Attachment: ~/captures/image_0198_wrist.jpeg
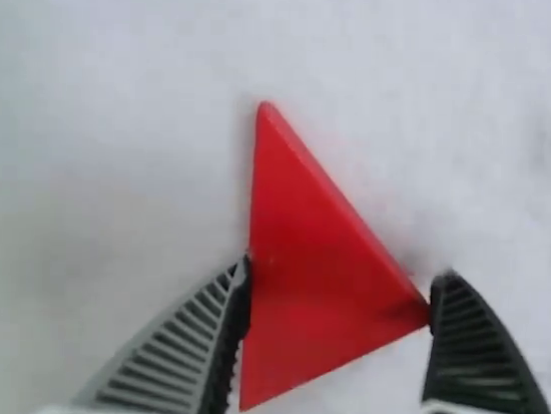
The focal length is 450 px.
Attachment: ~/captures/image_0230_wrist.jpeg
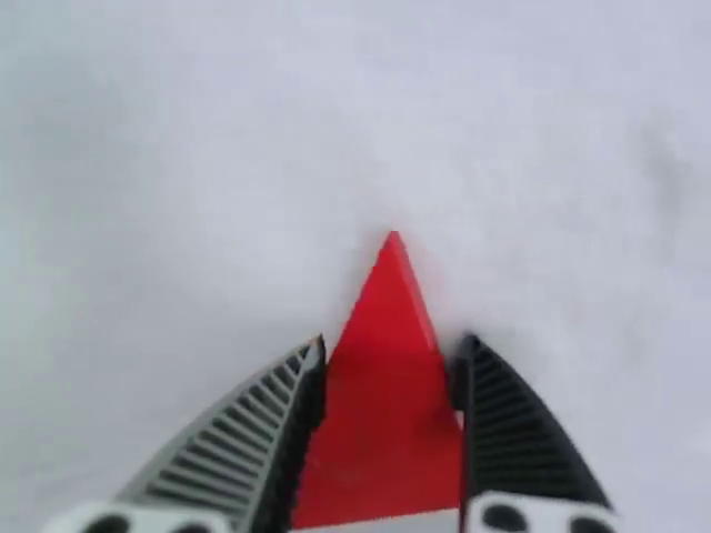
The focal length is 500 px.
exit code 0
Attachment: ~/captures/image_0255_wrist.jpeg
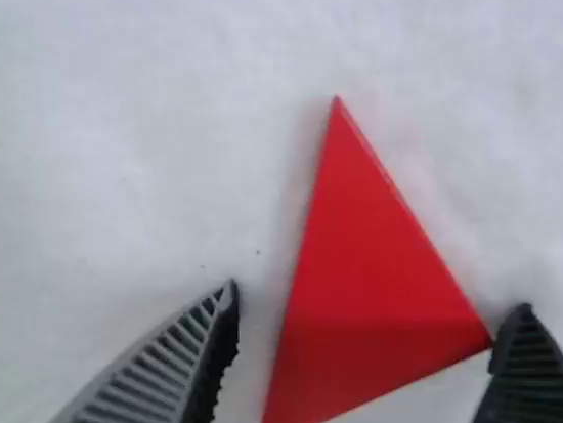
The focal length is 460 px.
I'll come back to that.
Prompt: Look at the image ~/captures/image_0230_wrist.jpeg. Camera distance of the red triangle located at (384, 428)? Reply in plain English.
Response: Somewhere near 13 cm.

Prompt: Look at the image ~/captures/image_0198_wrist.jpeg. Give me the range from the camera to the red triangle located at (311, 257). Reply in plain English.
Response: I'd say 12 cm.

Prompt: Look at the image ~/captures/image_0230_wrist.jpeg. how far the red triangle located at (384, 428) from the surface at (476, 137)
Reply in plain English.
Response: It's about 7 cm.

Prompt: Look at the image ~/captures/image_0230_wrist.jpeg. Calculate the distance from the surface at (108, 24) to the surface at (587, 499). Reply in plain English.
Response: About 14 cm apart.

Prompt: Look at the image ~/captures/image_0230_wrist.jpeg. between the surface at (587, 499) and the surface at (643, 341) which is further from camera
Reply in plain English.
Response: That would be the surface at (643, 341).

